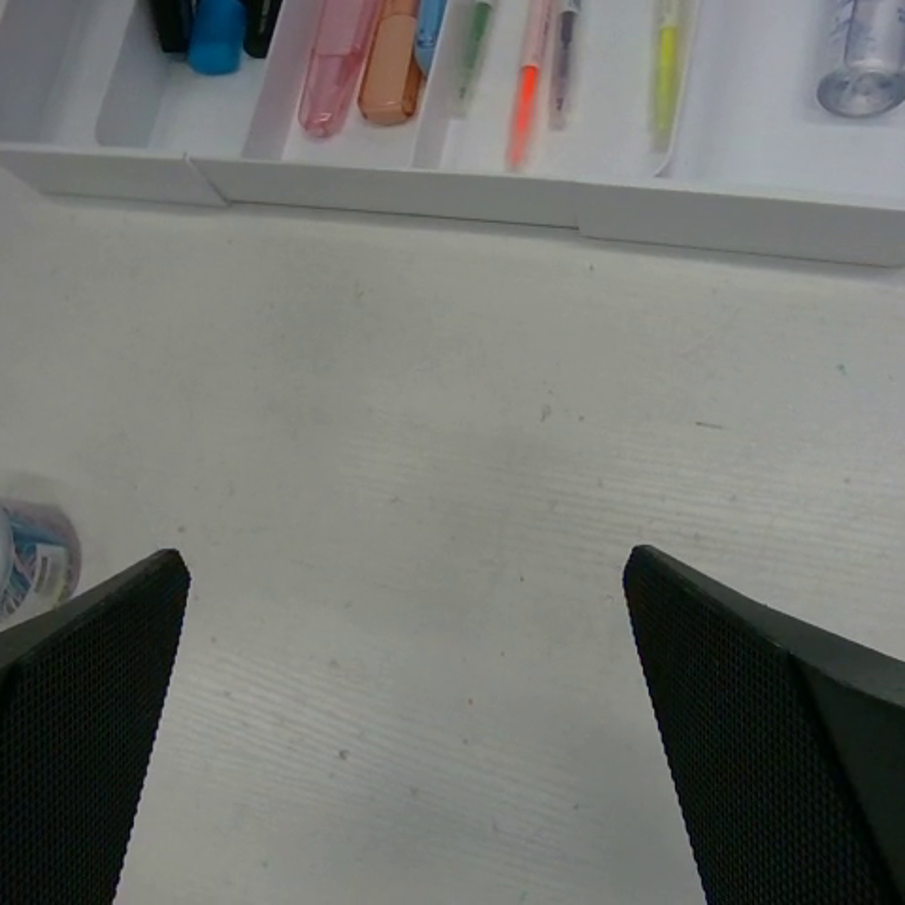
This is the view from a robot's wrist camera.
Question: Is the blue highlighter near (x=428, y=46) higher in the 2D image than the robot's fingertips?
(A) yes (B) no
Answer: (A)

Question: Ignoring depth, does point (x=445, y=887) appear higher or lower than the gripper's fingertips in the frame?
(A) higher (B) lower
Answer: (B)

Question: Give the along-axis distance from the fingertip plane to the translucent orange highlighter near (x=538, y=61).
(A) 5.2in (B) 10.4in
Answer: (B)

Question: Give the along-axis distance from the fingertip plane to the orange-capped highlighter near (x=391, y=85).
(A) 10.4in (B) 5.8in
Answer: (A)

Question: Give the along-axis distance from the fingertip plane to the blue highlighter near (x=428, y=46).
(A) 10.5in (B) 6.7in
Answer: (A)

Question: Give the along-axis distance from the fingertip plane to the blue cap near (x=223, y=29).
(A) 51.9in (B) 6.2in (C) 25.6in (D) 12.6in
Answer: (D)

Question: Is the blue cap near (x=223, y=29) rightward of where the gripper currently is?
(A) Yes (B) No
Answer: (B)

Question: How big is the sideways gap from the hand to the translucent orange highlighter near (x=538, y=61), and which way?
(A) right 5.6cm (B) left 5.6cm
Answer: (A)

